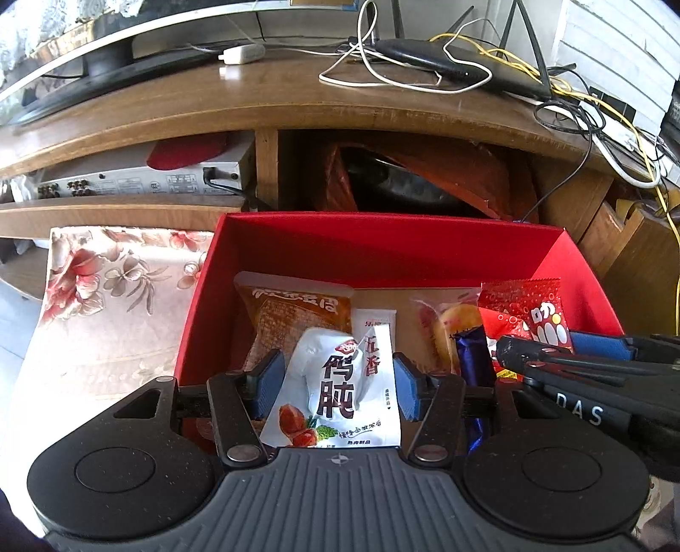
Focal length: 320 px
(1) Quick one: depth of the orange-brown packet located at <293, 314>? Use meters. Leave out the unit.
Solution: 0.194
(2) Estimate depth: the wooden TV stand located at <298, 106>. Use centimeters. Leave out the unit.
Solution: 19.8
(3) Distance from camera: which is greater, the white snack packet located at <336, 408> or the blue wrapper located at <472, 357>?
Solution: blue wrapper
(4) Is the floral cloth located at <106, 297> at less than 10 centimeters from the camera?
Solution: no
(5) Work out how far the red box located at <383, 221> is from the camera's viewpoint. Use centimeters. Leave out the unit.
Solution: 21.5
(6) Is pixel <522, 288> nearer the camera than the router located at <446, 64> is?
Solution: yes
